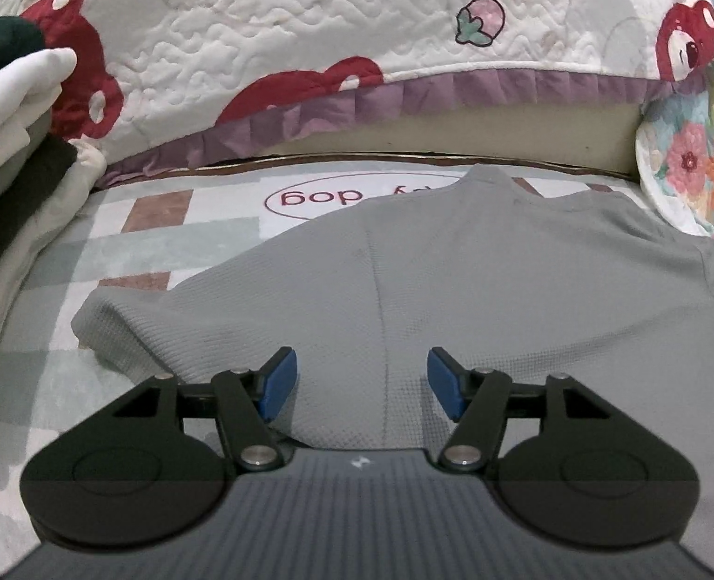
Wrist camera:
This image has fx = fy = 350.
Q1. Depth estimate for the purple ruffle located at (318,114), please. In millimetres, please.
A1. about 363 millimetres

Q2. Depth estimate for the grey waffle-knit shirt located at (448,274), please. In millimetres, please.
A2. about 251 millimetres

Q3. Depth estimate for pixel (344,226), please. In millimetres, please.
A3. about 273 millimetres

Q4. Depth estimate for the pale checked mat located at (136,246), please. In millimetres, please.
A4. about 268 millimetres

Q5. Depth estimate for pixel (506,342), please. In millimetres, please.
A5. about 209 millimetres

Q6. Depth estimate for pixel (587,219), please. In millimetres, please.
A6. about 335 millimetres

